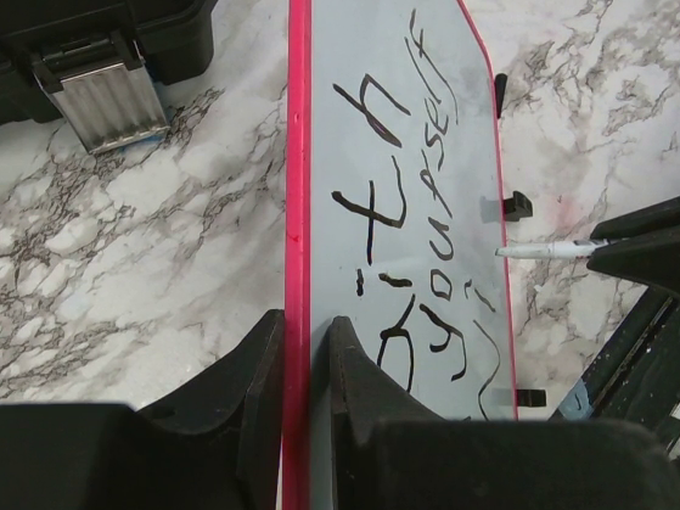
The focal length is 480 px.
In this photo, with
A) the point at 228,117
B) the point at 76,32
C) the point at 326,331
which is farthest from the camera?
the point at 228,117

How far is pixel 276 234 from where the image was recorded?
0.374 metres

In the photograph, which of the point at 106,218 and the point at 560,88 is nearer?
the point at 106,218

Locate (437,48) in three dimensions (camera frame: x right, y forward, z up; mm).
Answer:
(56, 278, 119)

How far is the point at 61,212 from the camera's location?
0.353 meters

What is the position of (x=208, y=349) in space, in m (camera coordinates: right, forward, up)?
(-0.097, 0.348, -0.070)

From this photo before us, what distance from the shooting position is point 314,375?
0.131 m

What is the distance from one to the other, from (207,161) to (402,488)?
37.5 cm

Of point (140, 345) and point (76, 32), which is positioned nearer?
point (76, 32)

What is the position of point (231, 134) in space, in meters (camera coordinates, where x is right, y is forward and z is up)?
(-0.088, 0.385, 0.097)

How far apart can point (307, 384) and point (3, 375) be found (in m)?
0.306

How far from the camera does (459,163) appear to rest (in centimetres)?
29.2

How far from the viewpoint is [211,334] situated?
1.149ft

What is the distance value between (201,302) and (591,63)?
1.359ft

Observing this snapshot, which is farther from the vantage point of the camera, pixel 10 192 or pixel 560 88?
pixel 560 88

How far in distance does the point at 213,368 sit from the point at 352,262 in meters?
0.075

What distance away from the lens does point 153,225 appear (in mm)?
361

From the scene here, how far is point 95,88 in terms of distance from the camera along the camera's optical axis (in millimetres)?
314

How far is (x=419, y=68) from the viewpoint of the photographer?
246 millimetres

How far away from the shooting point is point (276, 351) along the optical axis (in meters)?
0.111

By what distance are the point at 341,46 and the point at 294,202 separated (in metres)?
0.070

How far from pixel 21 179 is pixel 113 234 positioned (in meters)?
0.082

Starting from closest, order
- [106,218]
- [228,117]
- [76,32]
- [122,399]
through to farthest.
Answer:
[76,32] → [122,399] → [106,218] → [228,117]
